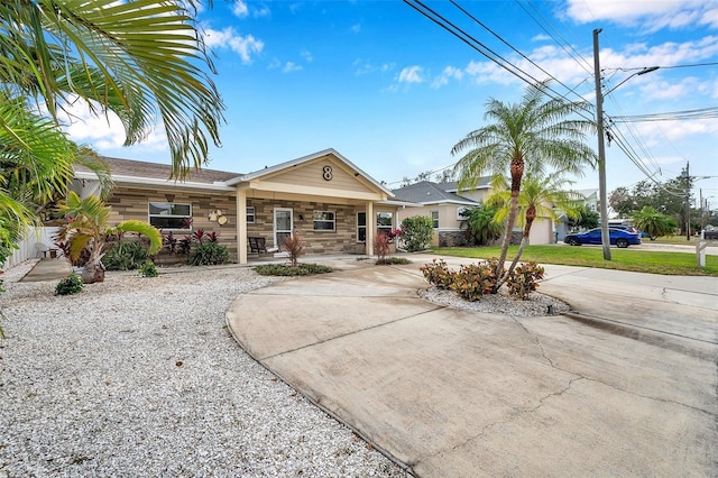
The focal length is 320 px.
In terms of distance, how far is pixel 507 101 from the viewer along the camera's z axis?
20.9ft

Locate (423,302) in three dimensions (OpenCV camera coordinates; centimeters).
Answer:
(122, 120, 609)

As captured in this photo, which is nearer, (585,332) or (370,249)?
(585,332)

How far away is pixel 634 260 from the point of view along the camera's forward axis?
43.0ft

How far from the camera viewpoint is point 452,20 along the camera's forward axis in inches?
284

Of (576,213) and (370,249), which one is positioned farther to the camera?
(370,249)

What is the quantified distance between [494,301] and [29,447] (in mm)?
6208

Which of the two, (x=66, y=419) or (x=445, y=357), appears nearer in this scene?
(x=66, y=419)

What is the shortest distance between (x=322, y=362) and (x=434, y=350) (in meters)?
1.30

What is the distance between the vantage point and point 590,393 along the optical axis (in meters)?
2.84

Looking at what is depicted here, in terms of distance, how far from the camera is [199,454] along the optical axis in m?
2.04

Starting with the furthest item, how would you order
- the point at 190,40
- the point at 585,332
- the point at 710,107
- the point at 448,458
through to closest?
1. the point at 710,107
2. the point at 585,332
3. the point at 448,458
4. the point at 190,40

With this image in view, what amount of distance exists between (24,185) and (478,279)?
661 centimetres

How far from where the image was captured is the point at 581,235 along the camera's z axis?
25.1m

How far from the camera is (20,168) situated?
3471 mm

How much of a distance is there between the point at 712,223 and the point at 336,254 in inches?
3756

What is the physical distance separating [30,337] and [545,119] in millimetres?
8695

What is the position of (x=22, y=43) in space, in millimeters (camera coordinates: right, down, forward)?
(-1513, -881, 1450)

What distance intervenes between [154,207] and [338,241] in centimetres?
795

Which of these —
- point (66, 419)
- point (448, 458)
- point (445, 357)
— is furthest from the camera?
point (445, 357)

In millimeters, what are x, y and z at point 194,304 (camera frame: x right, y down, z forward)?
(-2971, 1187, 5824)

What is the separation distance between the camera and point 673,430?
2.34 metres

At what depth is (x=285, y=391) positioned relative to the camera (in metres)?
2.87
